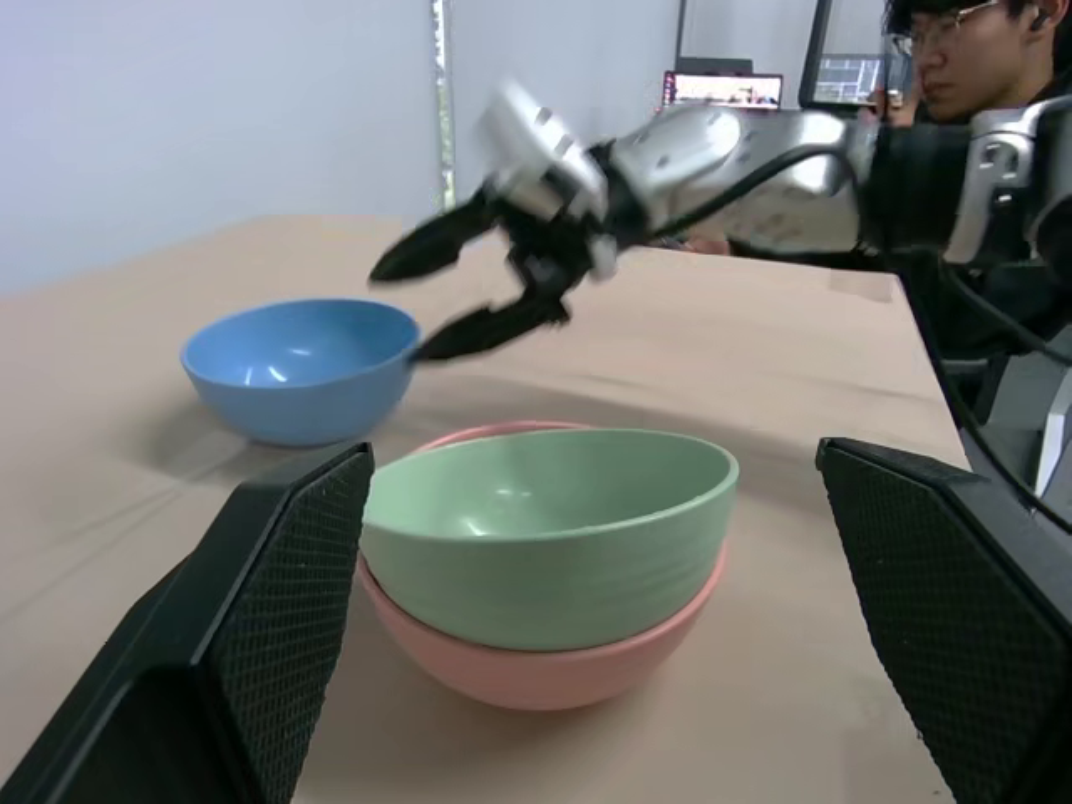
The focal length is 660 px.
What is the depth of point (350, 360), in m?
0.45
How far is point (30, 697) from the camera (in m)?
0.24
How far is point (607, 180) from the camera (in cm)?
30.4
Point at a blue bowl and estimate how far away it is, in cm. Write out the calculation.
Position in the image: (319, 386)
Edges: (191, 380), (411, 367)
Size in the image = sqrt((411 - 191)**2 + (380 - 367)**2) = 220 px
Physical size ~ 11.8 cm
Distance = focal length * physical size / size in the image = 660 * 11.8 / 220 = 35.4 cm
